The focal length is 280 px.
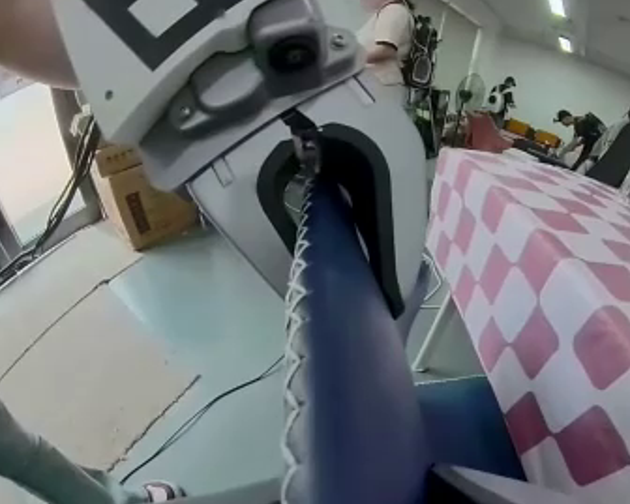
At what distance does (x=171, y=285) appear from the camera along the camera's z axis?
1.44 metres

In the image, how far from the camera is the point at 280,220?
0.429 feet

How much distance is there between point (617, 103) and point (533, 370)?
22.532 ft

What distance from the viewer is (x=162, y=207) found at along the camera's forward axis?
1.79m

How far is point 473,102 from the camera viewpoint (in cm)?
426.6

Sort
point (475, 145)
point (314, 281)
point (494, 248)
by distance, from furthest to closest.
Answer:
point (475, 145) > point (494, 248) > point (314, 281)

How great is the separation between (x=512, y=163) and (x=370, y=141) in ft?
1.90

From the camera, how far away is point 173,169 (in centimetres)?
12.6

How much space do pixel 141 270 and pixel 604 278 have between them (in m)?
1.87

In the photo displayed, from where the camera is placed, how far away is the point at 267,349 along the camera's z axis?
1068 millimetres

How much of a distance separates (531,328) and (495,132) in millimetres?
4417

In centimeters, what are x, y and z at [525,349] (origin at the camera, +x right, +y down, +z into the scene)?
(25.7, 11.1, 26.9)

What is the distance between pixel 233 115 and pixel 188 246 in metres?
1.78

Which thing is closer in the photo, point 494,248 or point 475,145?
point 494,248

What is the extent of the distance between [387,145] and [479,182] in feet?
1.30

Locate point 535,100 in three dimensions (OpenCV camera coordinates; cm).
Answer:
(408.4, -342.6, 456.5)

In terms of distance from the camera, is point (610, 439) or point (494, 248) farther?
point (494, 248)

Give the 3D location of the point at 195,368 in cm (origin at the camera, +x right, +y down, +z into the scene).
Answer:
(-46.3, 40.4, 101.3)

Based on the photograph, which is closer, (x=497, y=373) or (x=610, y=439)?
(x=610, y=439)

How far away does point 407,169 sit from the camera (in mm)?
127

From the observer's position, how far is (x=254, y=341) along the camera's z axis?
3.615ft

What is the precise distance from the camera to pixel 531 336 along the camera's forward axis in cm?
26.0

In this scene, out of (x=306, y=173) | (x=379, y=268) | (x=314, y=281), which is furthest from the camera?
(x=306, y=173)
